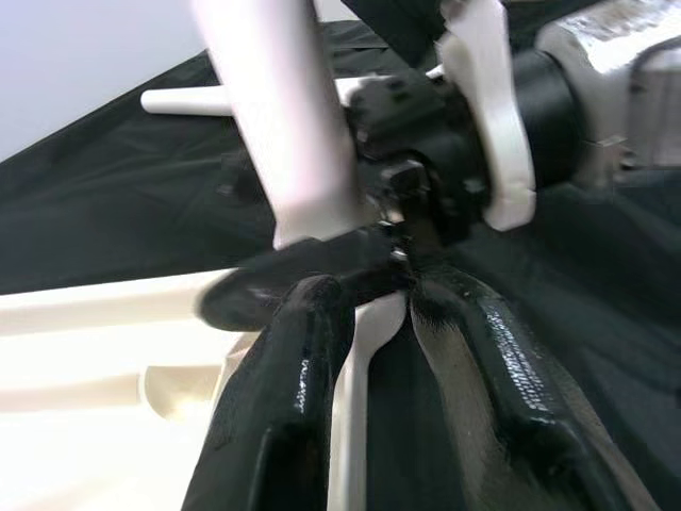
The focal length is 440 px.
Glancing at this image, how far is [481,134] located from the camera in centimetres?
12.7

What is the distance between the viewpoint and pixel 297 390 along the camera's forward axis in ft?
0.205

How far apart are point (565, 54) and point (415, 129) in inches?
1.99

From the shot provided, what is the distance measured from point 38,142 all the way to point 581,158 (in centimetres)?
59.2

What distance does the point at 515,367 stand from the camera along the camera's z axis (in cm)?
6.1

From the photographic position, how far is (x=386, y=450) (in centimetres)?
16.2

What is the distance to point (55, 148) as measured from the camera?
0.497 m

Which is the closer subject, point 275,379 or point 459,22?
point 275,379

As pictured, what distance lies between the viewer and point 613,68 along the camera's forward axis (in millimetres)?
121

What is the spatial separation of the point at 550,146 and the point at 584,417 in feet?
0.319

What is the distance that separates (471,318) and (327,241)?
6.4cm

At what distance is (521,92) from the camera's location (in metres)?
0.128

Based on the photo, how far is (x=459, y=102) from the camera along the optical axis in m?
0.128

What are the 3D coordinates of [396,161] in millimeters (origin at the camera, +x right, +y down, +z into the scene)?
(16, -28, 131)

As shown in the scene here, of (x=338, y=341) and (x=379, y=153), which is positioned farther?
(x=379, y=153)

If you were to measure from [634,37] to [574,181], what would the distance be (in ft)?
0.144

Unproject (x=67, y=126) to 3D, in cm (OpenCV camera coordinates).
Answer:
(-34.6, -16.1, 53.7)

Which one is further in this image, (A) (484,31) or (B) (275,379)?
(A) (484,31)

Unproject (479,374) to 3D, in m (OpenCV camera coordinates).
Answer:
(0.020, 0.018, 0.064)

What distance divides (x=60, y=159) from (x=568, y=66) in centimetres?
51.2

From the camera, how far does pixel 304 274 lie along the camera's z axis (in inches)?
4.81
